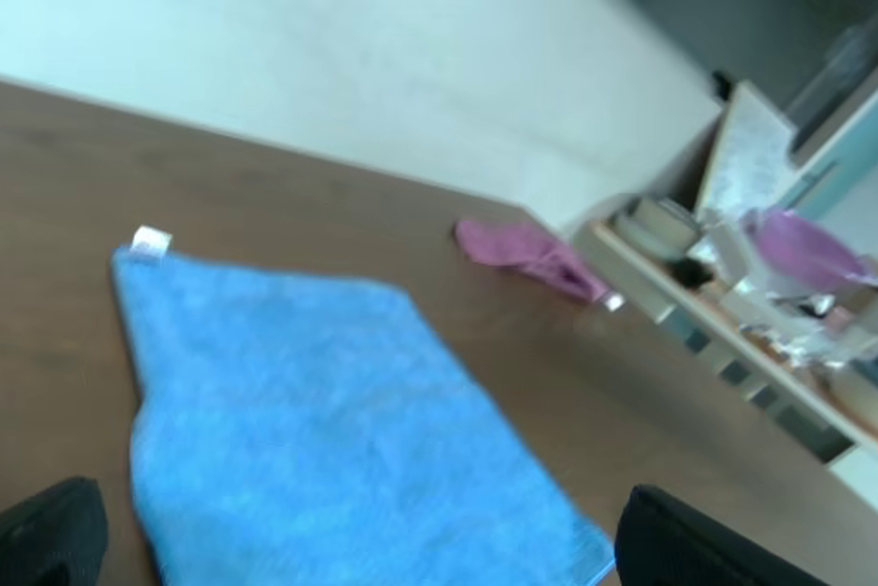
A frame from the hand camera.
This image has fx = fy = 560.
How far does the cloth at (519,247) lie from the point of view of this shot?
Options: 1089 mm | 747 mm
747 mm
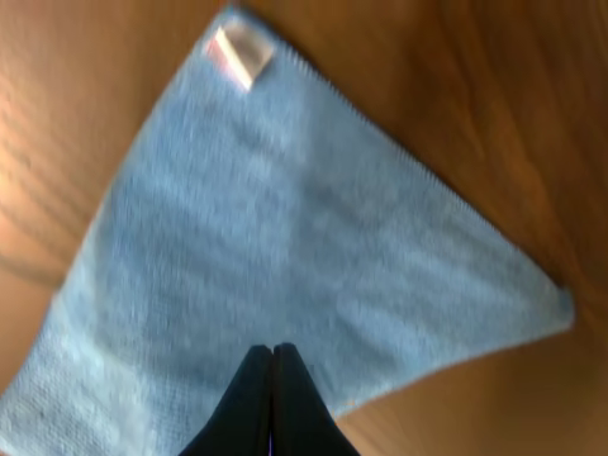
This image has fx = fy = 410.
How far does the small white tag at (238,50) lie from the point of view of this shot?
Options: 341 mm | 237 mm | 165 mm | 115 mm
165 mm
